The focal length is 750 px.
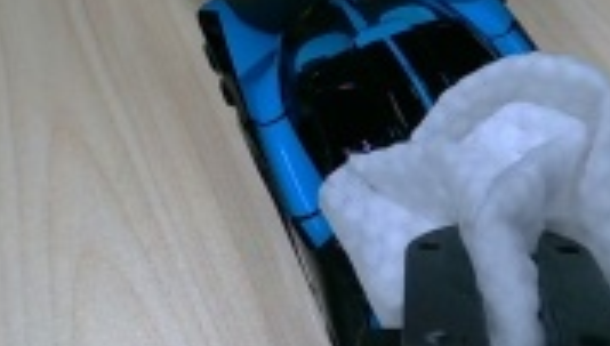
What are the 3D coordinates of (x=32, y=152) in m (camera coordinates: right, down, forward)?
(-0.065, -0.004, 0.194)

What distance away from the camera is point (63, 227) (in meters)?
0.18

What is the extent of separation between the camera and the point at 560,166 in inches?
3.53

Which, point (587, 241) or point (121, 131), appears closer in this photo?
point (587, 241)

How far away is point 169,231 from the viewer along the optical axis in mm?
173

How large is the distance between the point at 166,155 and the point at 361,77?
0.172 ft

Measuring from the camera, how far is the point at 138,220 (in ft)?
0.58

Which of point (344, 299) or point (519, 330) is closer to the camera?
point (519, 330)

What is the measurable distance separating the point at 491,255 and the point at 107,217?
0.373 feet

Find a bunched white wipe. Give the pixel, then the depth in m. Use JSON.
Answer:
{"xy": [550, 145], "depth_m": 0.090}

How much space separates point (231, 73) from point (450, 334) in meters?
0.12

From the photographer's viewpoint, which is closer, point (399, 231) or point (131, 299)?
point (399, 231)

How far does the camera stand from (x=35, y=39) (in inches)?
8.64

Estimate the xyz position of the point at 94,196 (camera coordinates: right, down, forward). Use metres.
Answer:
(-0.048, 0.006, 0.182)

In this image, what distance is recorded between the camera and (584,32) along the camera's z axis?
189 millimetres

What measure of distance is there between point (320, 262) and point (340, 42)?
2.10 inches

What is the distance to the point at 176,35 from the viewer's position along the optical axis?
8.33 inches

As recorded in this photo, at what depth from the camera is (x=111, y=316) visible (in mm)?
162
